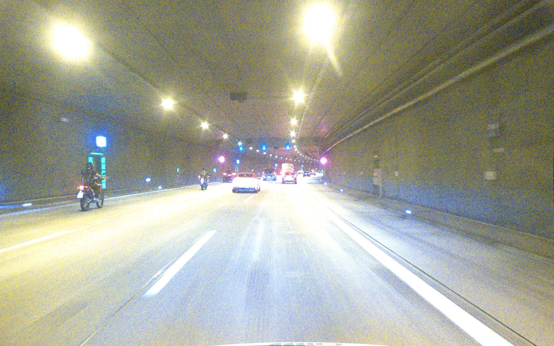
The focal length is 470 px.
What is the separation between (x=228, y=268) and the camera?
24.5ft

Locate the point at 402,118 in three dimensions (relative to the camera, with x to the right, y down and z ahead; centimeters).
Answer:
(545, -220, 2091)

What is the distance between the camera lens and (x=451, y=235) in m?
11.8

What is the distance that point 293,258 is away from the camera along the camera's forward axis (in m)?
8.37

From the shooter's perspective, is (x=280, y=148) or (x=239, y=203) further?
(x=280, y=148)

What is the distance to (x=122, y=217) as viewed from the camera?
15073mm

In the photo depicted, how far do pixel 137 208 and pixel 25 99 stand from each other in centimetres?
648

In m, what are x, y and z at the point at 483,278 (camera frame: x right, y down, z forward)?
(2.98, 1.53, 6.88)

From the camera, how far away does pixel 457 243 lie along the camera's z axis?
10488mm

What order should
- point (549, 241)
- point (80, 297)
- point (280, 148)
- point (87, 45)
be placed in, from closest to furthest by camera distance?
1. point (80, 297)
2. point (549, 241)
3. point (87, 45)
4. point (280, 148)

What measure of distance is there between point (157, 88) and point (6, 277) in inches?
566

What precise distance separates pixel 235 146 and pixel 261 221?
55.9m

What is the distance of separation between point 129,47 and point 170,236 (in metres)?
5.98

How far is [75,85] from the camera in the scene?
1904 cm

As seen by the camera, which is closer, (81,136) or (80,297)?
(80,297)

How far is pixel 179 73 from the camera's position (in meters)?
17.4

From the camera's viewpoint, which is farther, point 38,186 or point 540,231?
point 38,186

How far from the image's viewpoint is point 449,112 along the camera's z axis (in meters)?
15.3

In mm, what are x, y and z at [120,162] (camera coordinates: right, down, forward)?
(-10598, -510, 30646)

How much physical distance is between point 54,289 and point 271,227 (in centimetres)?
736

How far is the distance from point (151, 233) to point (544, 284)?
8379 millimetres

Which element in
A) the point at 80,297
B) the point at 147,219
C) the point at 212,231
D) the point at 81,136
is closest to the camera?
the point at 80,297

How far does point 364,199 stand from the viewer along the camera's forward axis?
25330 mm
